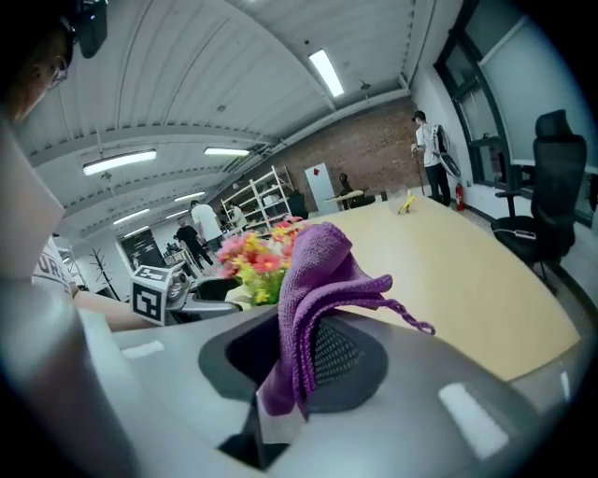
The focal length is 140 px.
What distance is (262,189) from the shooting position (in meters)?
5.00

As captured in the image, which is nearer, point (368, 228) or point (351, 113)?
point (368, 228)

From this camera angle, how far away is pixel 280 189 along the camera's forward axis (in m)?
4.02

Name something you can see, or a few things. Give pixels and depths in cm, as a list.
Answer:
- cloth (314,270): 8.7 cm

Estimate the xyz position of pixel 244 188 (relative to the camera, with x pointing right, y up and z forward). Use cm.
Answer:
(-181.3, 176.3, 479.5)

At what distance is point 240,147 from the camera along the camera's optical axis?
368.3 cm

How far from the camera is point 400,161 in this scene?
2809 millimetres

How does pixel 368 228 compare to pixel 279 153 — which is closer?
pixel 368 228

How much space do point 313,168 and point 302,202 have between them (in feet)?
3.09

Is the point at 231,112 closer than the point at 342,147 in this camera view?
Yes

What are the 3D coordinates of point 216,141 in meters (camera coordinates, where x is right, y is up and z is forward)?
(-1.876, 2.293, 2.754)

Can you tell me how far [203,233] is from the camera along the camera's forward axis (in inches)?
109.40

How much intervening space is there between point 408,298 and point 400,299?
0.01 meters

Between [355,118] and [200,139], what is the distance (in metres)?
3.79

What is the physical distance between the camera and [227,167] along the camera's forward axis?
4.37 meters

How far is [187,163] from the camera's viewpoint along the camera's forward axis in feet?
10.30

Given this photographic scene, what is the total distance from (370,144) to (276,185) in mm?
2967

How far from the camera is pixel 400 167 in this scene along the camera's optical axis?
286.2 cm
